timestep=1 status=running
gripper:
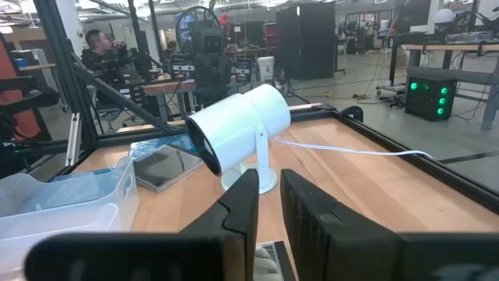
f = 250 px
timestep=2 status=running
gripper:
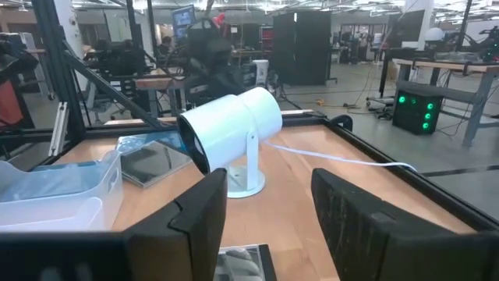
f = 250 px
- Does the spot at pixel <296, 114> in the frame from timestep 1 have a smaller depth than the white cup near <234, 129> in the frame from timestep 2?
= no
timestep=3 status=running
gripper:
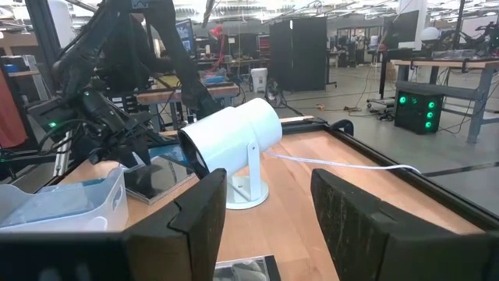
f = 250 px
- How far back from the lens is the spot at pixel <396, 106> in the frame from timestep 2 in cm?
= 352
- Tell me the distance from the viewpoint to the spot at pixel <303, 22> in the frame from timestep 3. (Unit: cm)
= 440
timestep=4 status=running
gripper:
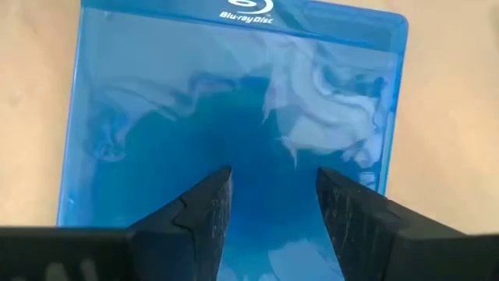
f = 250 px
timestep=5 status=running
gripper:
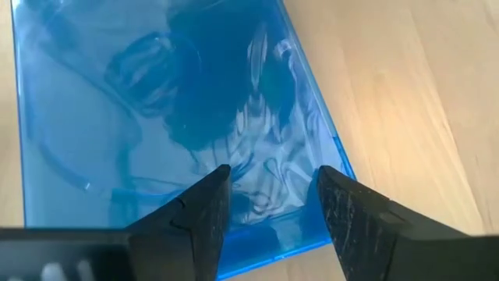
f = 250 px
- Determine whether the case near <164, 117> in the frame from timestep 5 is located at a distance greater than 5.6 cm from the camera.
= yes
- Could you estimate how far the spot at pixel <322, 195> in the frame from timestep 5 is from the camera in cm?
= 10
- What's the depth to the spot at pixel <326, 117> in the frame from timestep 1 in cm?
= 81
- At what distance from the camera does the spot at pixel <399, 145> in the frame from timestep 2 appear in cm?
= 287
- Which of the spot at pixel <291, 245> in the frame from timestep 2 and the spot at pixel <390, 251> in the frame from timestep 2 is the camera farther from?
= spot at pixel <291, 245> in the frame from timestep 2
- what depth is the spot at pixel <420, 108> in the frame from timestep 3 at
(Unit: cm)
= 317
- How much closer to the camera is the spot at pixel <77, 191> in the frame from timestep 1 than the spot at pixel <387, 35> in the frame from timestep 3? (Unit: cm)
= 343
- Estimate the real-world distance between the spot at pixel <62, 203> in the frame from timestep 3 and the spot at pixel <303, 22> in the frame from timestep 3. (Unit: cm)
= 469
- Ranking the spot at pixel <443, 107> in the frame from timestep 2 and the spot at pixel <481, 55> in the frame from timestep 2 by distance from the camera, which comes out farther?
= spot at pixel <443, 107> in the frame from timestep 2
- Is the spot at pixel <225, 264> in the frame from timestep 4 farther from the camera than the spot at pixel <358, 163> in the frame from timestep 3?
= no
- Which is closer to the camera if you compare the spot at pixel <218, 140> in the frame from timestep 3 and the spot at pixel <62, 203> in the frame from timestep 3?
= spot at pixel <218, 140> in the frame from timestep 3
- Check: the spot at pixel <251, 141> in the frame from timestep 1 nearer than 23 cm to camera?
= no
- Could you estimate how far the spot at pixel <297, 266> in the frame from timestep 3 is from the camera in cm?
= 31
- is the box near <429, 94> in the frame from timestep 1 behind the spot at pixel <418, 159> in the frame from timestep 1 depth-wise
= yes
